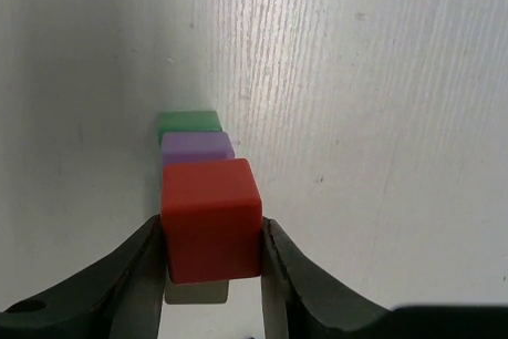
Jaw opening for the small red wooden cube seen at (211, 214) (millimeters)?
roughly 30 millimeters

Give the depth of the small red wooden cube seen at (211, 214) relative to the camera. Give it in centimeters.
12.8 centimeters or so.

